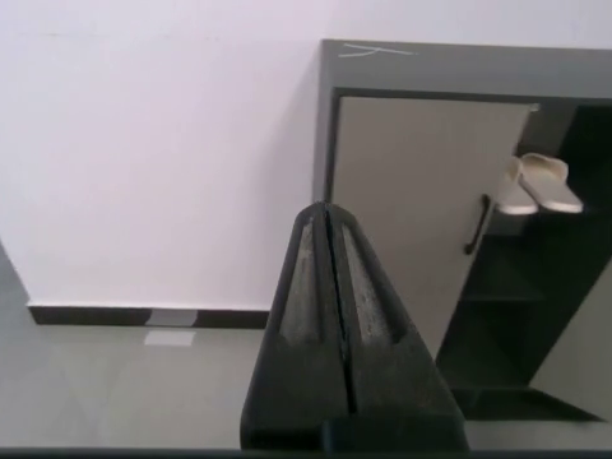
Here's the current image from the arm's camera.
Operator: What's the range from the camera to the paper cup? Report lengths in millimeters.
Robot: There isn't a paper cup in this view.
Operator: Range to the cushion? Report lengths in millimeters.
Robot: I can't see the cushion here.
